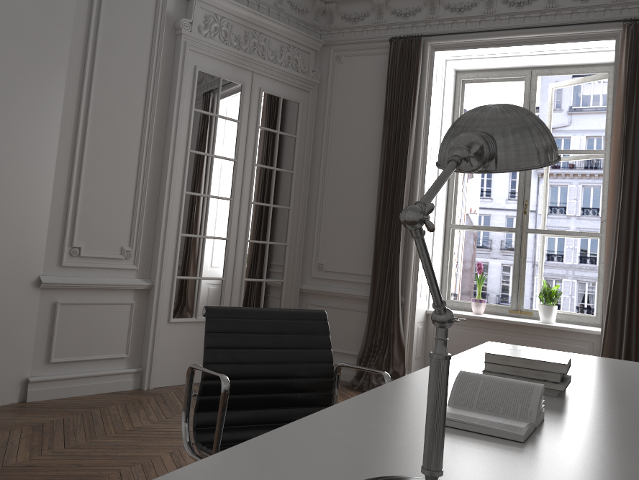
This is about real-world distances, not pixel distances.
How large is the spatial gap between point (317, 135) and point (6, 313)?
10.4ft

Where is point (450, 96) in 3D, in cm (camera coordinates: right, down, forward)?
(126, -139, 606)

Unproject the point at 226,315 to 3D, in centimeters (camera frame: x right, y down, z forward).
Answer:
(-32, 26, 220)

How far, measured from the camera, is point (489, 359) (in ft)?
6.98

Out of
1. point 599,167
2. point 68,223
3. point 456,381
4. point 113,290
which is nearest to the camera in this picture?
point 456,381

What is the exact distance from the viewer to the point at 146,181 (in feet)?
15.7

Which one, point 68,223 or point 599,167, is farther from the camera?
point 599,167

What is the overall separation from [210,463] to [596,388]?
5.19 ft

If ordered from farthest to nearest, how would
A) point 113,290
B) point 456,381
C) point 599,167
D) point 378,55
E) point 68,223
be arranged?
1. point 599,167
2. point 378,55
3. point 113,290
4. point 68,223
5. point 456,381

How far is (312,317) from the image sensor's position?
93.0 inches

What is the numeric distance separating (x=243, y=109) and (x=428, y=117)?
64.3 inches

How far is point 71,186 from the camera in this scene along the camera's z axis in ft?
14.3

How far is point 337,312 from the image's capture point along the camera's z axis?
5.89 metres

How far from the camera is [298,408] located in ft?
7.53

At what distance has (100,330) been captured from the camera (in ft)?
15.1

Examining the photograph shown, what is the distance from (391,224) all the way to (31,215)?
9.55 feet

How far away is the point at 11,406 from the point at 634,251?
4437mm

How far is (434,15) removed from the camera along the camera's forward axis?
5.56 metres

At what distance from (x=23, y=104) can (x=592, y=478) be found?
3908 mm

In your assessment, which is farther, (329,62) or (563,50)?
(329,62)

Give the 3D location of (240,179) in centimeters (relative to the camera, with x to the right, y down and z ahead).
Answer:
(-67, -52, 542)

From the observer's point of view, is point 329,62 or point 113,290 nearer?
point 113,290

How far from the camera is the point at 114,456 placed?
3.36 meters
